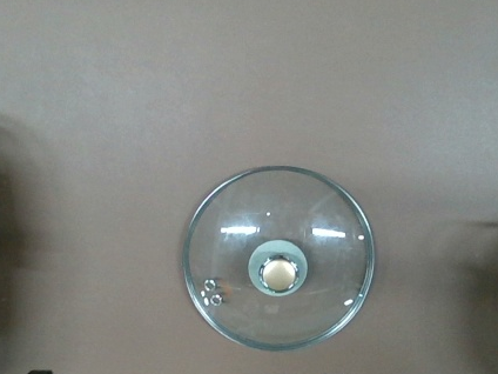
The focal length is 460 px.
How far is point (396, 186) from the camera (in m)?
0.561
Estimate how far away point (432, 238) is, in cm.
56.8
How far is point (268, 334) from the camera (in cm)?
60.2
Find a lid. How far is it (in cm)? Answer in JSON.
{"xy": [277, 254], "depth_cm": 54.0}
